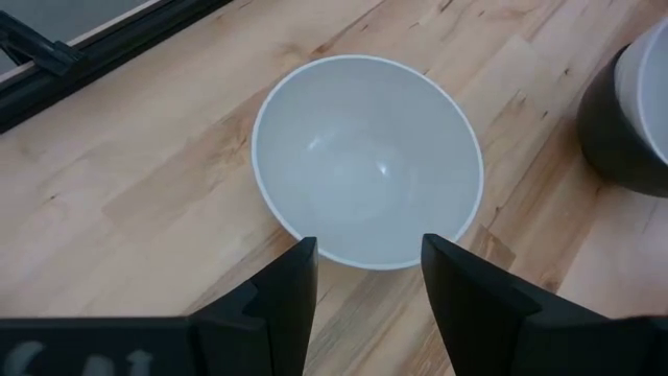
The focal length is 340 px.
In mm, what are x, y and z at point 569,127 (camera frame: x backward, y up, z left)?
(-352, 67, -245)

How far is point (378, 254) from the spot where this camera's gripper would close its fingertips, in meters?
0.108

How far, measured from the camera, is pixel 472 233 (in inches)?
11.32

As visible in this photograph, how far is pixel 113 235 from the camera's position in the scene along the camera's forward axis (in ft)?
0.774

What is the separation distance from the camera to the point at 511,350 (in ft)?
0.198

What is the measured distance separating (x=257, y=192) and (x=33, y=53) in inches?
7.74

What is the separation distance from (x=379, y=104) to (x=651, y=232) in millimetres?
295

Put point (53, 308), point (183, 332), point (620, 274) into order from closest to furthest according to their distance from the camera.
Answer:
point (183, 332)
point (53, 308)
point (620, 274)

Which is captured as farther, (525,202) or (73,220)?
(525,202)

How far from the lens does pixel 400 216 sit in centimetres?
25.9

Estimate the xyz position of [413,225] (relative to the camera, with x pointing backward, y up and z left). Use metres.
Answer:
(-0.241, -0.024, -0.055)

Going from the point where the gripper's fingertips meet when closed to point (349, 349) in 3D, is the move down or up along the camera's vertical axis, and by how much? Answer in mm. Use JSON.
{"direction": "down", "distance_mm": 92}

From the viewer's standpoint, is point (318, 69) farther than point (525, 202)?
No

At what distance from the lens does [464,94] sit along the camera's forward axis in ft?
1.125

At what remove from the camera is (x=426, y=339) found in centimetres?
24.9

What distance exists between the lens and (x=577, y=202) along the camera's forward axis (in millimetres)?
320

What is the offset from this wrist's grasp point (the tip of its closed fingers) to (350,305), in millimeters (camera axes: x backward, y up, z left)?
(-138, -65, 0)

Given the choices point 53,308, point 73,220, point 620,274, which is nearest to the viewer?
point 53,308

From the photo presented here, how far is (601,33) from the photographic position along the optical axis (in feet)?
1.380

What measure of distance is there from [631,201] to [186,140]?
422 millimetres

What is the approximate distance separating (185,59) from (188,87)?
0.030 m

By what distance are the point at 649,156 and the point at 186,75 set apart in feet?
1.237

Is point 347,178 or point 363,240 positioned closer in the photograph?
point 363,240

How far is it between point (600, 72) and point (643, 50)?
37 mm

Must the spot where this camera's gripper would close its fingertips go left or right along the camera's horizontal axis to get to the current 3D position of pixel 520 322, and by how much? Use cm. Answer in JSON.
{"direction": "right", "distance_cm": 2.1}

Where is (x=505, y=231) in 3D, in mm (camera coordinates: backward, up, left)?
(-294, -35, -147)

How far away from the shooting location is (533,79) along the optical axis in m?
0.369
